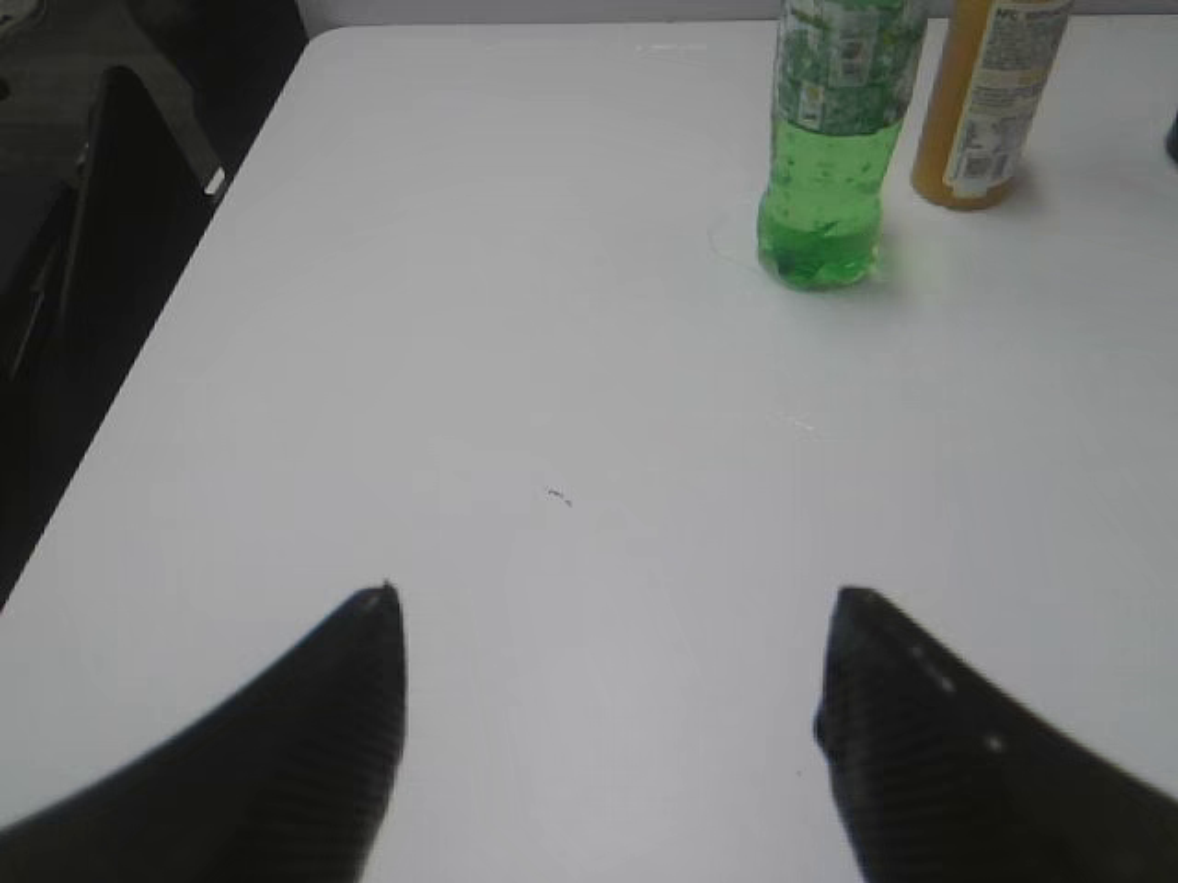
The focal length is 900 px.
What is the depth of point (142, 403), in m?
0.455
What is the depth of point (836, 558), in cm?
37.3
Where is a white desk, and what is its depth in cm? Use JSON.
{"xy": [461, 332], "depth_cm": 47.1}
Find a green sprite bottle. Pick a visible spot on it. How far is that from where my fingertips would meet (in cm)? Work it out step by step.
Where the fingertips would meet: pixel (610, 658), depth ≈ 12.0 cm
Green sprite bottle: pixel (831, 157), depth ≈ 40.4 cm
Ahead = object depth - fingertip depth = 40.4 - 12.0 = 28.4 cm
Right of the fingertips ≈ 10.3 cm
Down from the fingertips ≈ -14.7 cm
Straight-line distance = sqrt(ahead^2 + right^2 + down^2) = sqrt(28.4^2 + 10.3^2 + (-14.7)^2) = 33.6 cm
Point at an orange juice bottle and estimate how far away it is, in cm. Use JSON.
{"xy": [991, 100], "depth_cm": 44.6}
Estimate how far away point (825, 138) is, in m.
0.396
